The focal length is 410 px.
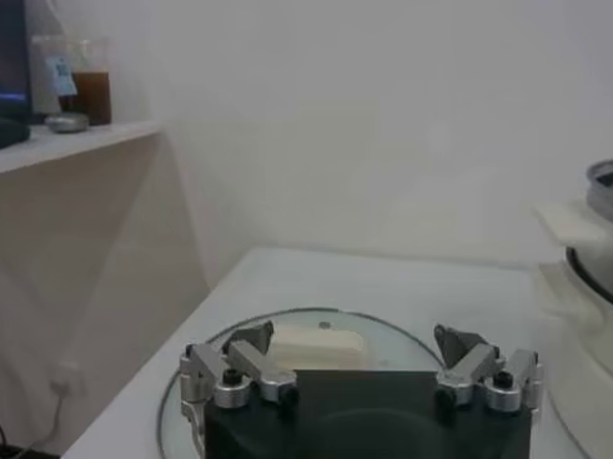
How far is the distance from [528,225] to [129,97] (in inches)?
27.18

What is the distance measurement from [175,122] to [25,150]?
0.249 meters

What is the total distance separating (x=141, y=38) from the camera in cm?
68.1

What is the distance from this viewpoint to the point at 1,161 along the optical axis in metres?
0.476

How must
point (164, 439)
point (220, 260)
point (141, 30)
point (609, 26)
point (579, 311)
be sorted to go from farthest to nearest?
point (220, 260), point (141, 30), point (609, 26), point (164, 439), point (579, 311)

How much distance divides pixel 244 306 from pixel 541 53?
0.536m

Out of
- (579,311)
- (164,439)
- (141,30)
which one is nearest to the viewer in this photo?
(579,311)

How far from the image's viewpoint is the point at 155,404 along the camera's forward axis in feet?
1.383

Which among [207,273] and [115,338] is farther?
[115,338]

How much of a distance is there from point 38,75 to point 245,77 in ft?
1.033

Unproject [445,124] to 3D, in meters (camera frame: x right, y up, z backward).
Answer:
(0.208, 0.158, -0.600)

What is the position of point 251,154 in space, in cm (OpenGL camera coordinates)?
(-9.1, 12.6, -69.8)

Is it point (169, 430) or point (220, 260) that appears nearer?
point (169, 430)

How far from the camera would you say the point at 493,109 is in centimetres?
57.6

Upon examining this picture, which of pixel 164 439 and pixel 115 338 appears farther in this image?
pixel 115 338

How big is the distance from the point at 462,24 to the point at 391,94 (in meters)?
0.133

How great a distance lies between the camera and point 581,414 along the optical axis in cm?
32.6

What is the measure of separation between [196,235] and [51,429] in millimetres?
743

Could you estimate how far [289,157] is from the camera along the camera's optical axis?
0.683 meters

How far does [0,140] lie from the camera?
507 millimetres

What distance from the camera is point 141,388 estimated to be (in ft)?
1.456

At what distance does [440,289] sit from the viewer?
0.581 m

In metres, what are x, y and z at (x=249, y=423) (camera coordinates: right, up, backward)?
(-0.019, -0.063, -0.135)
